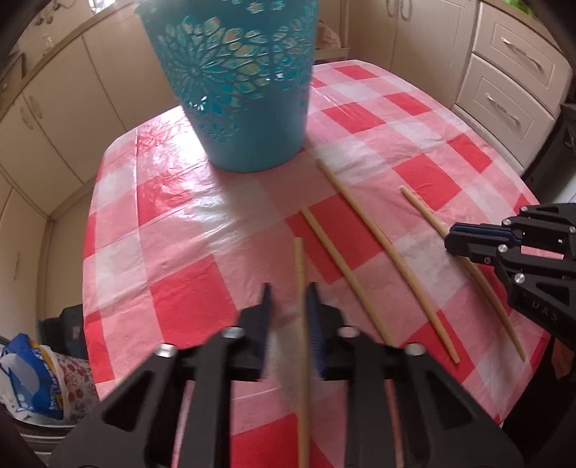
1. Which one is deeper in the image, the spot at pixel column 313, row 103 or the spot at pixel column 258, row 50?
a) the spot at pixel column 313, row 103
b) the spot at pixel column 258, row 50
a) the spot at pixel column 313, row 103
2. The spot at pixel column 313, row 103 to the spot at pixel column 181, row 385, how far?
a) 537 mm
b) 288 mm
b) 288 mm
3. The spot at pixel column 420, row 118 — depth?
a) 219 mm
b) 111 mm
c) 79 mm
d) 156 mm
a) 219 mm
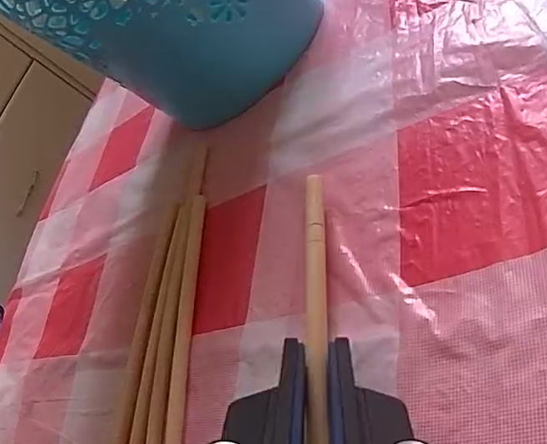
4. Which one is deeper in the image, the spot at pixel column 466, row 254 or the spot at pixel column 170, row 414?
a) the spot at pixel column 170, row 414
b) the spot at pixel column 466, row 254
a) the spot at pixel column 170, row 414
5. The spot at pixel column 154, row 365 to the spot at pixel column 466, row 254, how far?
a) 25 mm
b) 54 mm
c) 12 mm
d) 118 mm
d) 118 mm
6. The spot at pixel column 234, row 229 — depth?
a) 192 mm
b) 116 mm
a) 192 mm
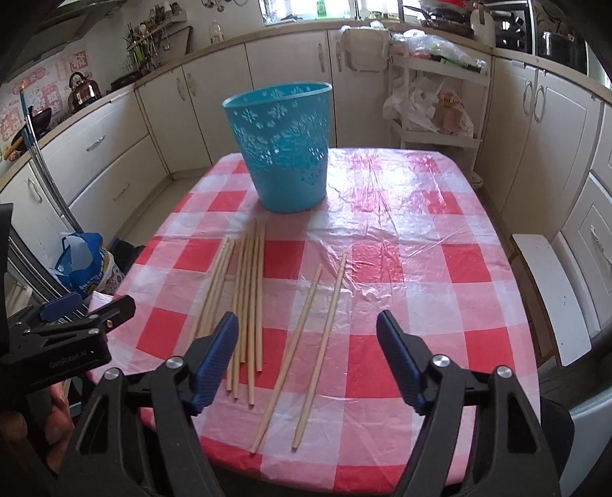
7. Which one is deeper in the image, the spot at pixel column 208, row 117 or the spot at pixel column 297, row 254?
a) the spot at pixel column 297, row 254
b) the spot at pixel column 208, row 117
b) the spot at pixel column 208, row 117
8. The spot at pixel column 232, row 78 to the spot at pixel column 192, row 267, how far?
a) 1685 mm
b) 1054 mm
b) 1054 mm
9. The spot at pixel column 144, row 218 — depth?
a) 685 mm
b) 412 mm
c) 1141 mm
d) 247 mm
c) 1141 mm
